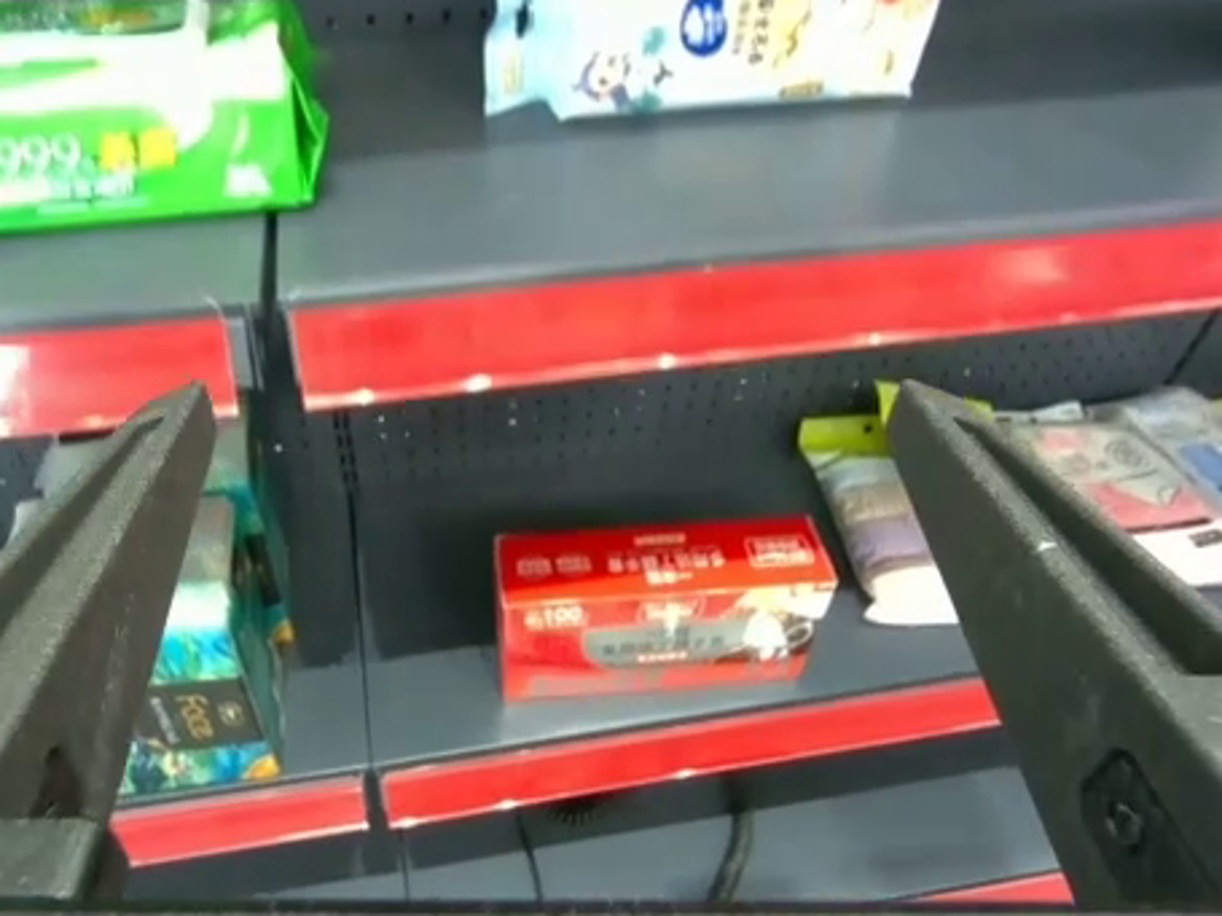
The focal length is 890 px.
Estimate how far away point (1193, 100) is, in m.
0.496
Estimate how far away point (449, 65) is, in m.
0.549
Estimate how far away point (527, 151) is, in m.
0.453
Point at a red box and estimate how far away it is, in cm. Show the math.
Location: (662, 603)
Edge pixels: (499, 619), (834, 594)
Apparent size = √((834 − 499)² + (619 − 594)²) = 336 px
Real size ≈ 23.8 cm
Depth = focal length × real size / apparent size = 890 × 23.8 / 336 = 63.0 cm
